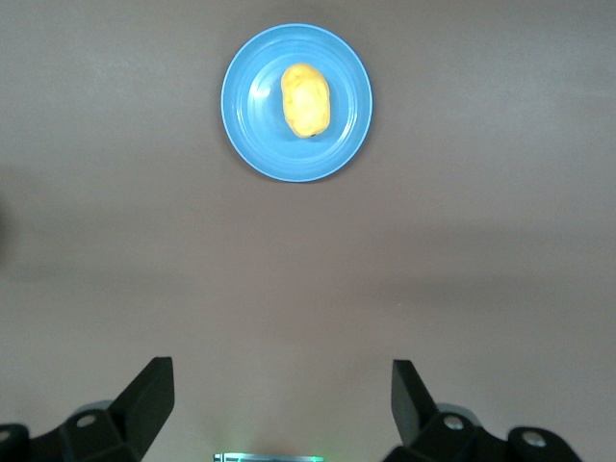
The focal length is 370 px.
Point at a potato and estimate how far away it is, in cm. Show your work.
Location: (305, 101)
Edge pixels: (303, 63), (309, 135)
Apparent span = √((309 - 303)² + (135 - 63)²) = 72 px
Actual span ≈ 9.0 cm
Depth = focal length · actual span / apparent span = 370 · 9.0 / 72 = 46.2 cm
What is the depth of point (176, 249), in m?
0.560
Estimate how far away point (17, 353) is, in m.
0.603
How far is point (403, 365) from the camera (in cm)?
13.8
